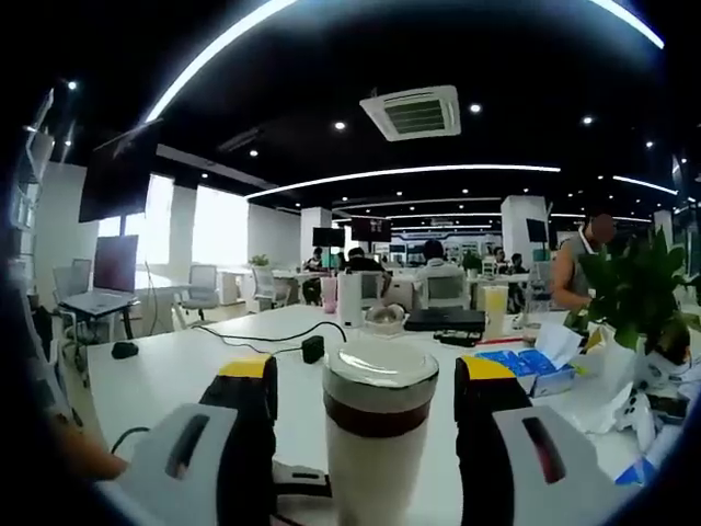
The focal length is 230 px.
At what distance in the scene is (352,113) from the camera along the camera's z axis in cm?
269.9

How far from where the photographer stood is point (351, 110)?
2.613 meters

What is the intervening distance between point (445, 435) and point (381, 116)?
2732 millimetres

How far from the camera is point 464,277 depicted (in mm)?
2170

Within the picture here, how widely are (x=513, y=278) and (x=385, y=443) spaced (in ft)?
10.491

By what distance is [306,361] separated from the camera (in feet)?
1.789

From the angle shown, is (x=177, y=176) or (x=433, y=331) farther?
(x=177, y=176)

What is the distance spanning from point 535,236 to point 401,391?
4.184 metres

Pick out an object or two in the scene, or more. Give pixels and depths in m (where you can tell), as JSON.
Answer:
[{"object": "leafy plant", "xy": [635, 296]}, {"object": "black cable", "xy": [266, 340]}, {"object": "blue pack", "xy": [526, 367], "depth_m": 0.339}]

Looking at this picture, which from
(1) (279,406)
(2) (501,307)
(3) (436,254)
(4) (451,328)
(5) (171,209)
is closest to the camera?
(1) (279,406)

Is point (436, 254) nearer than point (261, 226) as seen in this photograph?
Yes

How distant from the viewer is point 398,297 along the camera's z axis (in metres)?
2.720

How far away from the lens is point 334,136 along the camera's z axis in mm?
3301

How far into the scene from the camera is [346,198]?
616.6cm

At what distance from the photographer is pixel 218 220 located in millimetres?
4493

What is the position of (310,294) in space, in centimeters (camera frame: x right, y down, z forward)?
(-86.3, 62.9, 371.2)

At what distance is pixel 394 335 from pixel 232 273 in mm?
4282

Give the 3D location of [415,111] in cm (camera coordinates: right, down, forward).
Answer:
(57.6, -158.3, 212.4)
